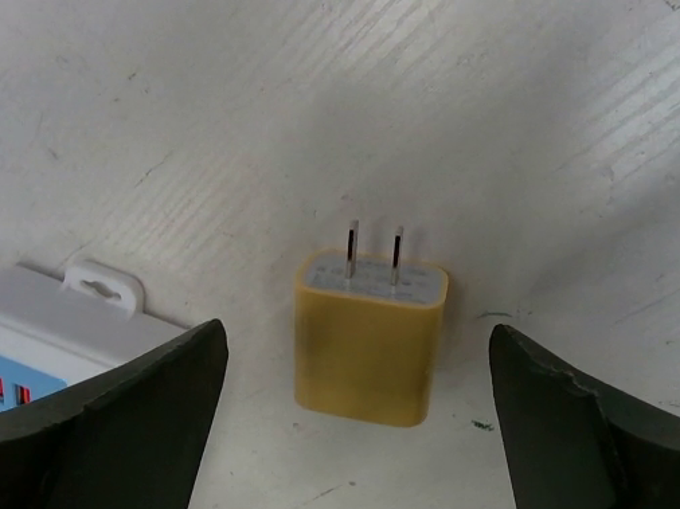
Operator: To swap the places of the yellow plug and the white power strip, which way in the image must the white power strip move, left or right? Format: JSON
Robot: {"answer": "right"}
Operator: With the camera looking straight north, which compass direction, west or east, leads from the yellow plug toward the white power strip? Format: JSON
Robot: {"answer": "west"}
